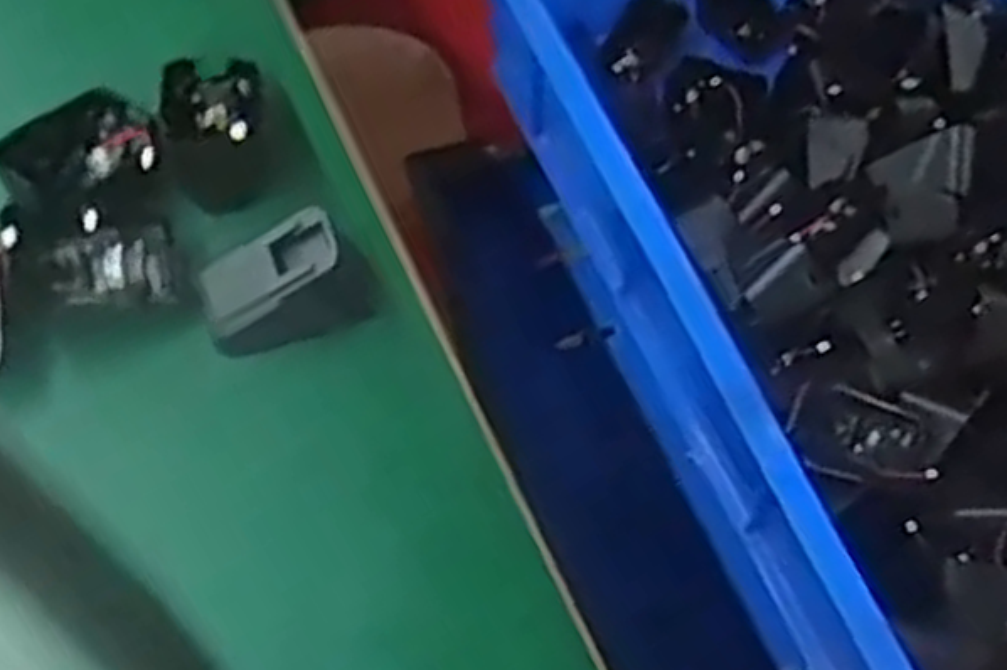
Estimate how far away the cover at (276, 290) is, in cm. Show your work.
Opposite edges: (203, 315), (362, 253)
Real span ≈ 7.1 cm
Apparent span = √((362 - 203)² + (315 - 253)²) = 171 px
Focal length ≈ 1270 px
Depth = focal length · real span / apparent span = 1270 · 7.1 / 171 = 52.7 cm
